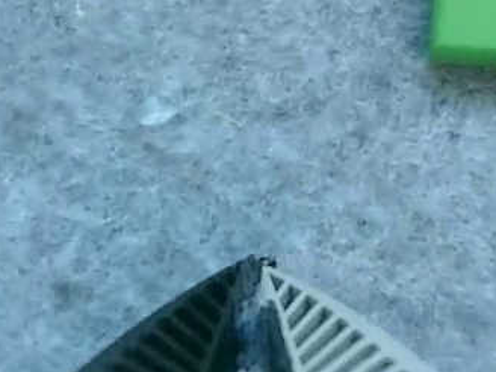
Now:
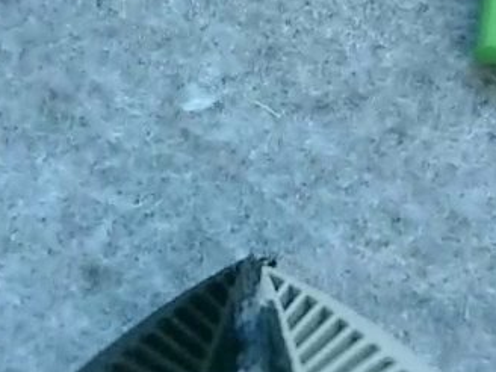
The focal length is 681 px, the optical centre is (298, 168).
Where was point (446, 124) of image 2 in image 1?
[406, 125]
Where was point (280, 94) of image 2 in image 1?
[241, 103]
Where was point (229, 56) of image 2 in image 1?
[188, 68]
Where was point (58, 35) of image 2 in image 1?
[18, 56]
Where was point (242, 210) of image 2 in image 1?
[209, 221]
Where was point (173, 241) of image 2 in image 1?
[142, 254]
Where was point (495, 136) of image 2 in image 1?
[454, 135]
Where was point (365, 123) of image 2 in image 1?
[325, 128]
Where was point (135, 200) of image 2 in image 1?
[103, 215]
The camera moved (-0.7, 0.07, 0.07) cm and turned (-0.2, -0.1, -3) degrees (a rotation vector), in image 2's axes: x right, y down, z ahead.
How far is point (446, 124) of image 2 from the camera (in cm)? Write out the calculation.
Match in image 1: (406, 125)
Lens distortion: small
Corrected for the turn = (406, 125) rotated by (0.2, 0.1, 3) degrees = (409, 128)
Parallax in x = 409 - 446 = -37 px
Pixels from centre = 409 - 298 = 111 px
Depth = (focal length · move right - pixels from centre · move ahead) / parallax = (681 · (-0.7) - 111 · 0.07) / (-37) = (-476.7 - 7.77) / (-37) = -484.47 / (-37) = 13.1 cm
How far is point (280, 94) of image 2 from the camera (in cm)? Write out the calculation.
Match in image 1: (241, 103)
Lens distortion: small
Corrected for the turn = (241, 103) rotated by (0.2, 0.1, 3) degrees = (246, 98)
Parallax in x = 246 - 280 = -34 px
Pixels from centre = 246 - 298 = -52 px
Depth = (focal length · move right - pixels from centre · move ahead) / parallax = (681 · (-0.7) - (-52) · 0.07) / (-34) = (-476.7 - (-3.64)) / (-34) = -473.06 / (-34) = 13.9 cm
